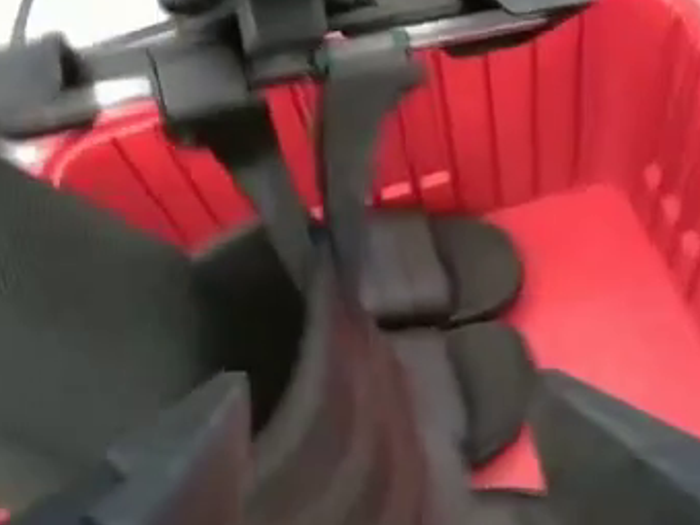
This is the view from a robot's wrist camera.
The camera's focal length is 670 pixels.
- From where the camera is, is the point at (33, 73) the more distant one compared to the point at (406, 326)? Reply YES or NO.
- NO
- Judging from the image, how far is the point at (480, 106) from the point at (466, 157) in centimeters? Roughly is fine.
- roughly 5 centimetres
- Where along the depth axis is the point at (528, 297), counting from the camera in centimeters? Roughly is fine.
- roughly 51 centimetres
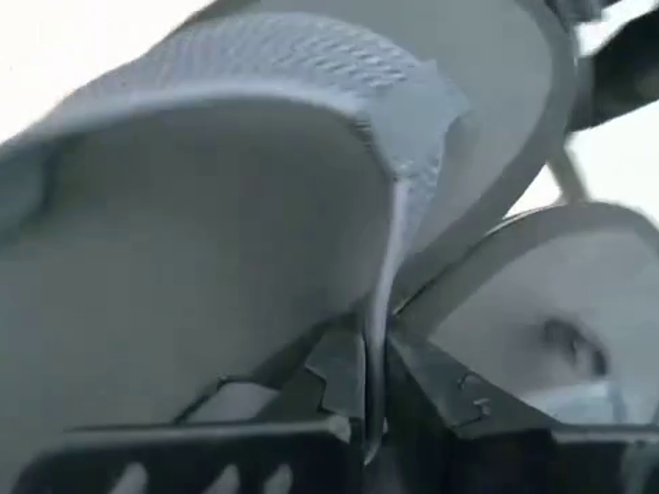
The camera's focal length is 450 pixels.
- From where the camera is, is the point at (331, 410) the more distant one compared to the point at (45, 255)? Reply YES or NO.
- NO
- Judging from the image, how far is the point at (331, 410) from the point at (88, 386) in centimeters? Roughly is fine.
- roughly 9 centimetres
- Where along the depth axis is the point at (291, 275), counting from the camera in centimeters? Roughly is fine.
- roughly 13 centimetres
